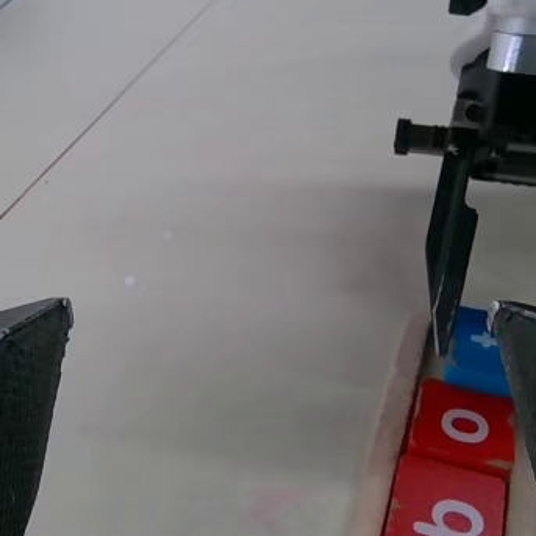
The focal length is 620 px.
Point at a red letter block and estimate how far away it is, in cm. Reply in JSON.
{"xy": [449, 510], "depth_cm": 17.7}
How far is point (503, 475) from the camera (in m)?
0.185
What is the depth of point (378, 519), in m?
0.182
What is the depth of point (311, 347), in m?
0.237
